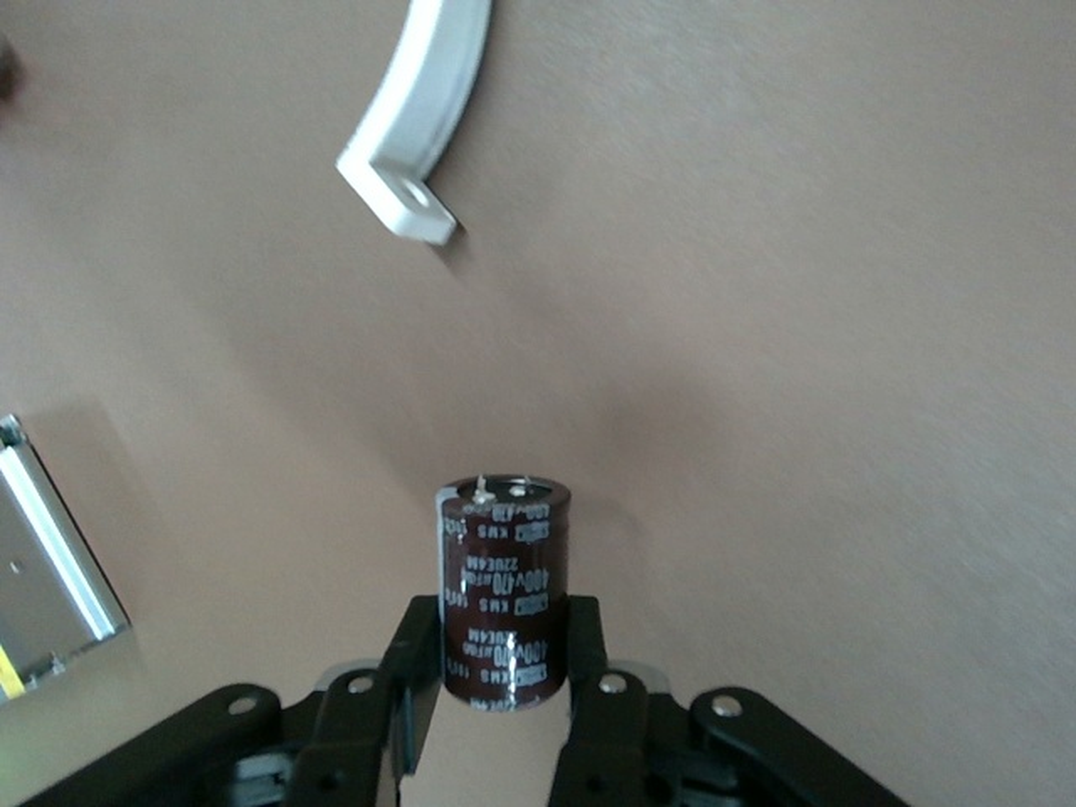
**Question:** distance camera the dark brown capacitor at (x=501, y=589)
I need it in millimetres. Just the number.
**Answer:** 135

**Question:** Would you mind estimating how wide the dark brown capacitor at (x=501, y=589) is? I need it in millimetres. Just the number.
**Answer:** 27

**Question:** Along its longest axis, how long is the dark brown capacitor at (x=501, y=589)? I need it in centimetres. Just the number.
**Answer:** 5

